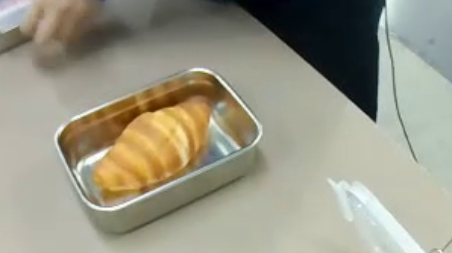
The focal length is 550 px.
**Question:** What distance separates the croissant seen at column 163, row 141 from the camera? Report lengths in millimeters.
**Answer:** 543

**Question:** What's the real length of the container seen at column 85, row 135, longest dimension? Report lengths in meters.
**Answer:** 0.192

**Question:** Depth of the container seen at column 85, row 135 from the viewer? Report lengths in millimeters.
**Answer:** 557

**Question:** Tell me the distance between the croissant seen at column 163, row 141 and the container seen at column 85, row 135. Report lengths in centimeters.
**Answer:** 8.3

